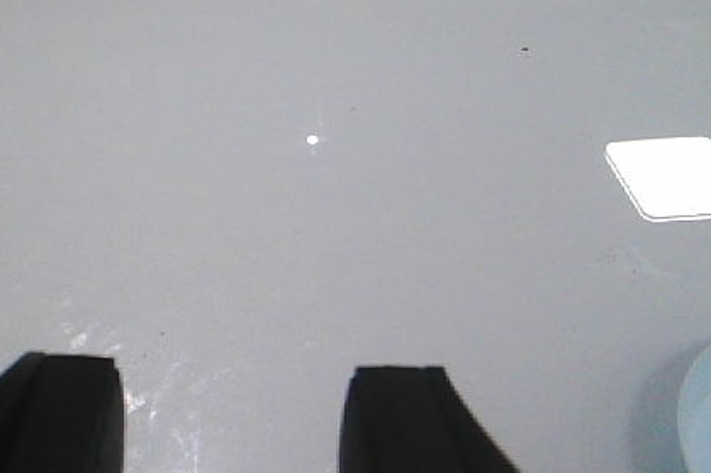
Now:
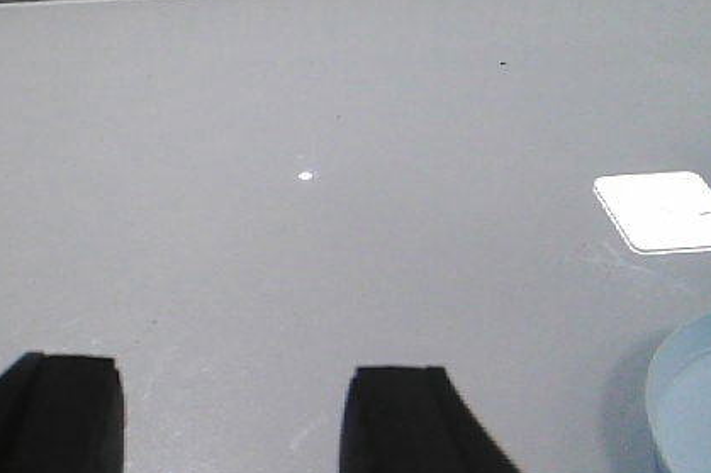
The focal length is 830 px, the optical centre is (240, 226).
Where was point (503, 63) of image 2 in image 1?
[523, 47]
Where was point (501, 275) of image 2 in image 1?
[523, 279]
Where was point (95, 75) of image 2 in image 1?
[100, 59]
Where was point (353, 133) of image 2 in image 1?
[368, 123]
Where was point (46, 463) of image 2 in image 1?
on the gripper
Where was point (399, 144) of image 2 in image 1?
[416, 136]
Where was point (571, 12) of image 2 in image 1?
out of view
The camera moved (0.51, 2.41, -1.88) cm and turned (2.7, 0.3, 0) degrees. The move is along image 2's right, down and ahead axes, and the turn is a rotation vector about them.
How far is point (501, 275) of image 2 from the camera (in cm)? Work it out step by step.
Match in image 1: (523, 279)
Lens distortion: small
Without the rotation = (523, 279) rotated by (-2.7, -0.3, 0) degrees = (519, 318)
Parallax in y = 318 - 275 = 43 px
Pixels from centre = 318 - 226 = 92 px
Depth = (focal length * move down - pixels from centre * move ahead) / parallax = (830 * 2.41 - 92 * (-1.88)) / 43 = (2000.3 - (-172.96)) / 43 = 2173.26 / 43 = 50.5 cm
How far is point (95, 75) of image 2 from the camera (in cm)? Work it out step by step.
Match in image 1: (100, 59)
Lens distortion: small
Without the rotation = (100, 59) rotated by (-2.7, -0.3, 0) degrees = (97, 99)
Parallax in y = 99 - 75 = 24 px
Pixels from centre = 99 - 226 = -127 px
Depth = (focal length * move down - pixels from centre * move ahead) / parallax = (830 * 2.41 - (-127) * (-1.88)) / 24 = (2000.3 - 238.76) / 24 = 1761.54 / 24 = 73.4 cm
